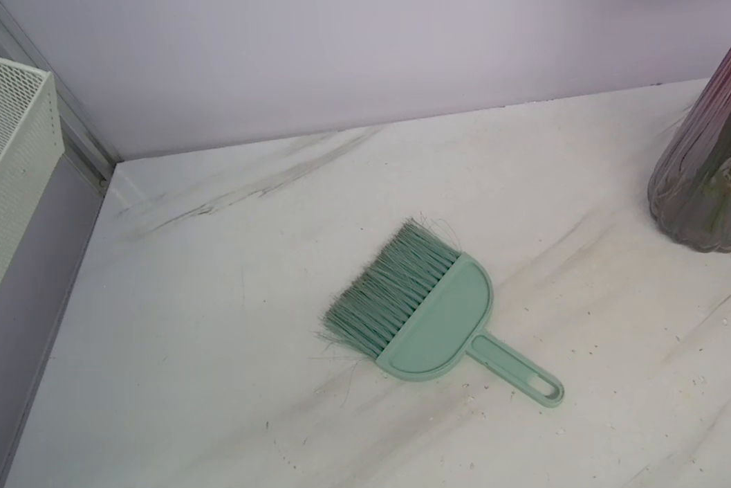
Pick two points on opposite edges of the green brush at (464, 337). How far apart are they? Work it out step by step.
Real size ≈ 19.1 cm
Endpoints: (362, 273), (562, 399)
Size in the image = √((562 - 362)² + (399 - 273)²) = 236 px
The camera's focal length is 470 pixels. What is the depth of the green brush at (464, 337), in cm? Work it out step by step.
Depth = focal length × real size / size in the image = 470 × 19.1 / 236 = 38.0 cm
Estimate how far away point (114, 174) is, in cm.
52.1
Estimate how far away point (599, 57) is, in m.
0.51
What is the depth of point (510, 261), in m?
0.41
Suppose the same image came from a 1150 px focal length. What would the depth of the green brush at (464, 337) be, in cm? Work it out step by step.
Depth = focal length × real size / size in the image = 1150 × 19.1 / 236 = 93.1 cm
